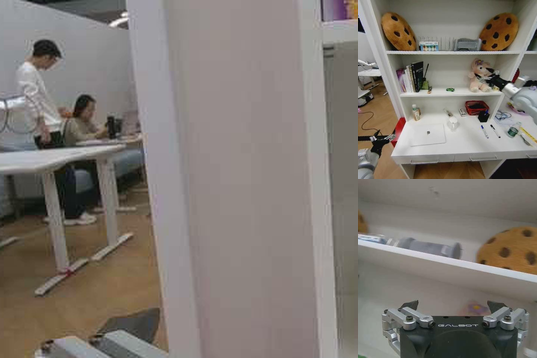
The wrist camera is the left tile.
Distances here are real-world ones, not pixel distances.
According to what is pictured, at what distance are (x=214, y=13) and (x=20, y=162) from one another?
9.412 feet

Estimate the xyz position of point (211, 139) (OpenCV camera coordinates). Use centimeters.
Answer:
(4.8, -5.5, 72.2)

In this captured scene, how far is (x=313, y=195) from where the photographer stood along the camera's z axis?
444mm

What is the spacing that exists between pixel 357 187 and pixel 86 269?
2.863 m

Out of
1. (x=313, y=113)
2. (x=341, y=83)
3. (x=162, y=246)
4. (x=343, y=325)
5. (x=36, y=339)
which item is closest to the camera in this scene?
(x=313, y=113)

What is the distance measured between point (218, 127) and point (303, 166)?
0.132 meters

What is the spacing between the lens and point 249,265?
740 millimetres

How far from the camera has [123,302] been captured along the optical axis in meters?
2.754

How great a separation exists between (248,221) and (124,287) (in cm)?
232.5

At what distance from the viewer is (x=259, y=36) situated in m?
0.675

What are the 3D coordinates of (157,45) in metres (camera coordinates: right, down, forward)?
(-0.027, -0.182, 0.710)

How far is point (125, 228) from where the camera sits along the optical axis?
167.64 inches

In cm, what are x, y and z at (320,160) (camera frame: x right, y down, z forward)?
(12.4, -1.7, 43.4)

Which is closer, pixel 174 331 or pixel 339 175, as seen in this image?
pixel 339 175

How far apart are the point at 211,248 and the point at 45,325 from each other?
205.7cm

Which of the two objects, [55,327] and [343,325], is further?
[55,327]

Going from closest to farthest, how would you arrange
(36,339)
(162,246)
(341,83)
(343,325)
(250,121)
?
(343,325), (341,83), (250,121), (162,246), (36,339)

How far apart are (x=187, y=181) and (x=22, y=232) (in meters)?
4.060

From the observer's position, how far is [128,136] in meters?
5.035

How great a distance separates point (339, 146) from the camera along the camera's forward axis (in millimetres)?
658

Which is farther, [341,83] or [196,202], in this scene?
[196,202]

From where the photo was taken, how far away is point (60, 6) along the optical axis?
667.1 cm

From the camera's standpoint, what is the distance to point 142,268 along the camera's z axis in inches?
127.64
